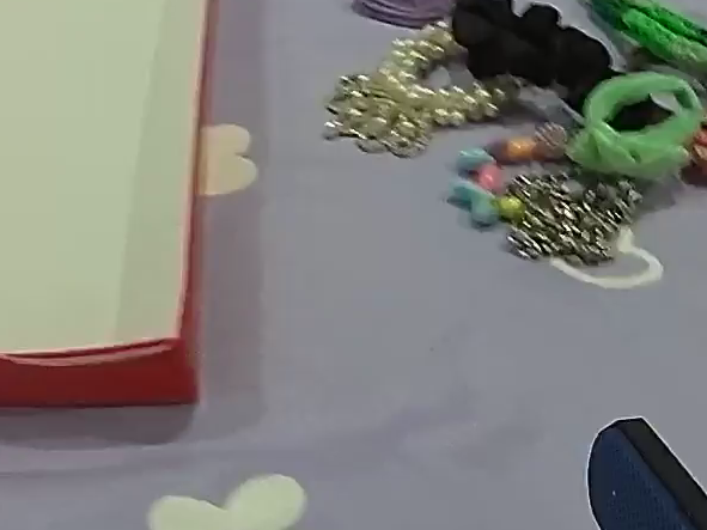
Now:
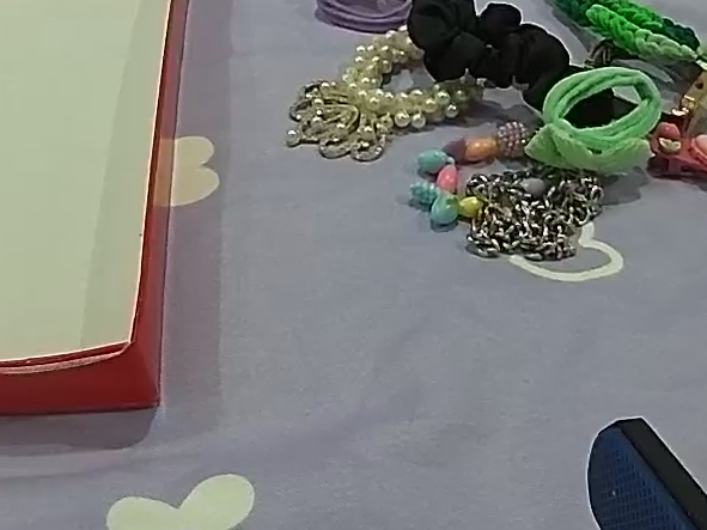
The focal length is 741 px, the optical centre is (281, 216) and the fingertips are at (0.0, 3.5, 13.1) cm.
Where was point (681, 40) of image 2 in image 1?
out of view
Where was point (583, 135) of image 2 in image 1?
[624, 140]
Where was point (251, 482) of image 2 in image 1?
[301, 484]
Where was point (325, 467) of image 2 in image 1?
[373, 468]
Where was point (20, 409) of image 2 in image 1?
[56, 401]
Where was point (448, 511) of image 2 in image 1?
[498, 515]
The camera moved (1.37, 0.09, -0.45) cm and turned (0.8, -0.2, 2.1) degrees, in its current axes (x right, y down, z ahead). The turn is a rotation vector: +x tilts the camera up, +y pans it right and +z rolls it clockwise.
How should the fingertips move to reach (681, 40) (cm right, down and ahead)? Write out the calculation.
In image 1: out of view, so can't triangulate
Depth ≈ 28.0 cm
Right of the camera ≈ 17.3 cm
Down from the camera ≈ -7.6 cm
Offset = (right, down, depth) − fingertips = (17.3, -7.6, 28.0) − (0.0, 3.5, 13.1) = (17.3, -11.1, 14.9) cm
Between the fingers? no
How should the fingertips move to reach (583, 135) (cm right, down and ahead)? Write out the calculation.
In image 1: (624, 140)
Lens distortion: too large to triangulate
Depth ≈ 24.1 cm
Right of the camera ≈ 10.5 cm
Down from the camera ≈ -2.8 cm
Offset = (right, down, depth) − fingertips = (10.5, -2.8, 24.1) − (0.0, 3.5, 13.1) = (10.5, -6.3, 11.0) cm
Between the fingers? no
